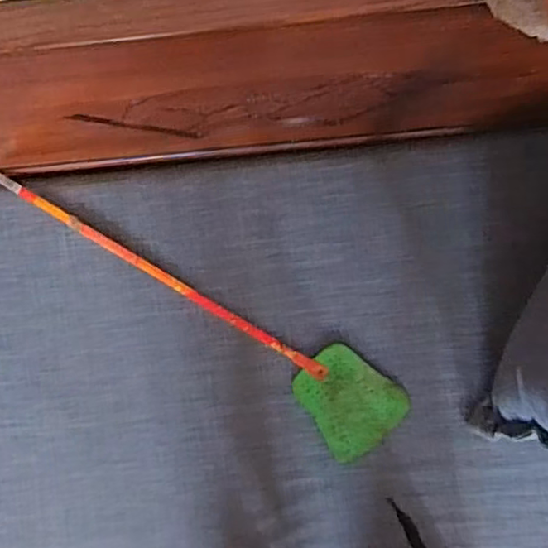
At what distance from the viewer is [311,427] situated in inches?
32.64

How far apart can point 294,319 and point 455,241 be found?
9.42 inches

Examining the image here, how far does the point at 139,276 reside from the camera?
0.83 metres

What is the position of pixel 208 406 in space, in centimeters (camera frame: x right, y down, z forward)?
(-8.9, 17.9, 83.6)

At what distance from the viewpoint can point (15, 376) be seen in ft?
2.74

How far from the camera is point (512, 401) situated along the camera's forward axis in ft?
2.52

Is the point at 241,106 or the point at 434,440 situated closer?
the point at 241,106

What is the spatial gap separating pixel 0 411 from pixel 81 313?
17.3cm

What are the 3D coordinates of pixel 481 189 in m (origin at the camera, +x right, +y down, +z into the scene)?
(0.276, -0.112, 0.830)

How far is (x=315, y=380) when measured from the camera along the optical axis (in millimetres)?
829

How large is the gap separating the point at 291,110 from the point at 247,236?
210 millimetres

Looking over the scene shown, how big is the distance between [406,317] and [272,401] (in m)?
0.21

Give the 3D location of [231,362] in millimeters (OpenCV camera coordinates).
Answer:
(-58, 119, 832)

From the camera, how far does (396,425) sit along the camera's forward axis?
0.83 m

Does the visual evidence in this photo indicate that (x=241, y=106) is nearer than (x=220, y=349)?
Yes

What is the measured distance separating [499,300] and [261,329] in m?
0.32

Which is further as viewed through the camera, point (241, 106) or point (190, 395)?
point (190, 395)

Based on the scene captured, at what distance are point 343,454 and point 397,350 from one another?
156 mm

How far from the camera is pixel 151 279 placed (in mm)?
825

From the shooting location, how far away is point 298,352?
83.1 cm

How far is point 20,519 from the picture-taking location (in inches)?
32.75
